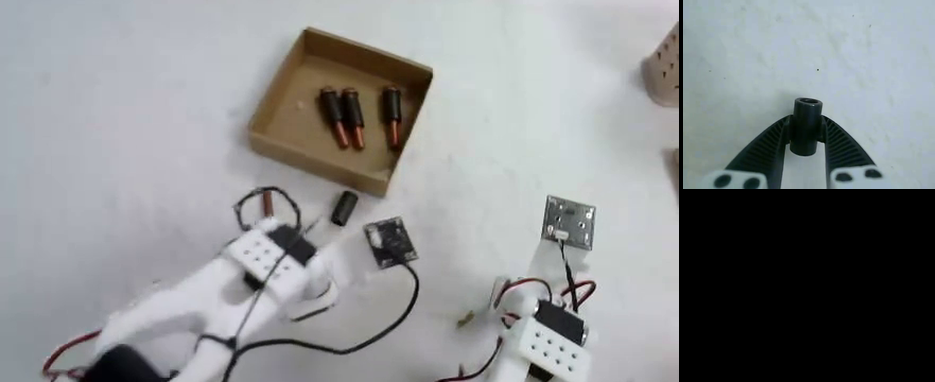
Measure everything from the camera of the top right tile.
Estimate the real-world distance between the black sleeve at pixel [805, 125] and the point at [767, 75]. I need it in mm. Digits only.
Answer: 47
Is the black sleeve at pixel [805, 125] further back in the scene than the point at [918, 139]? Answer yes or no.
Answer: No
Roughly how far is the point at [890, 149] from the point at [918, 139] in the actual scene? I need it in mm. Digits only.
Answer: 24
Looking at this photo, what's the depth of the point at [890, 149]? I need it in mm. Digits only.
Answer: 138
